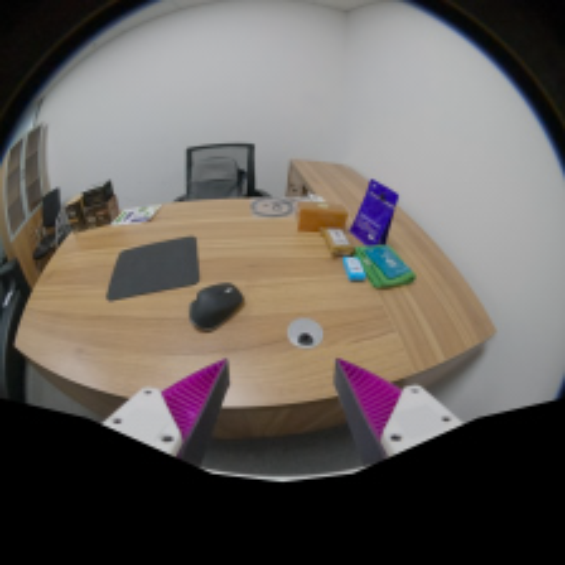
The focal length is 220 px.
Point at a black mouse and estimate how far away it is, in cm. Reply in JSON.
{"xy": [213, 303], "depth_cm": 39.4}
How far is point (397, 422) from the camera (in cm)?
7.2
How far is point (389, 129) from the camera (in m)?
0.941
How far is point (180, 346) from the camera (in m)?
0.363
